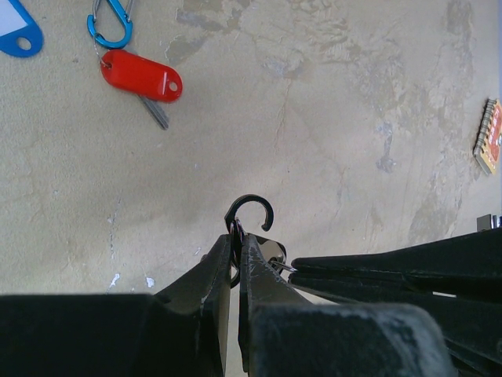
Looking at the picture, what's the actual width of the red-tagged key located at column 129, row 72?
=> 2.1 cm
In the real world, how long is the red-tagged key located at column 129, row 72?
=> 4.8 cm
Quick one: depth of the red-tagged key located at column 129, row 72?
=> 17.6 cm
